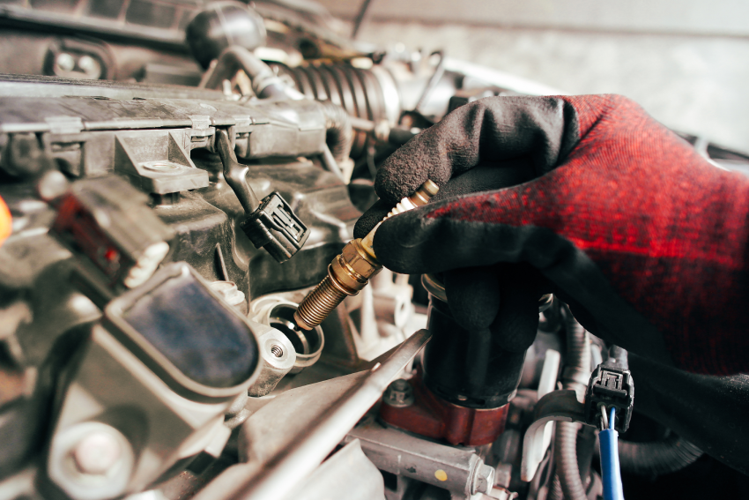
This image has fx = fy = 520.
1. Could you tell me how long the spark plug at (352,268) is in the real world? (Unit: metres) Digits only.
0.081
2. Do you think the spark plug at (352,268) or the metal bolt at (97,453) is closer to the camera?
metal bolt
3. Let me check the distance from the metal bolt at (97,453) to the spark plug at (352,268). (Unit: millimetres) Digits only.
108
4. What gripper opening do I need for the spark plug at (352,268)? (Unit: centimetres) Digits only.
1.6
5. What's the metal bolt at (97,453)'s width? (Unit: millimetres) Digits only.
12
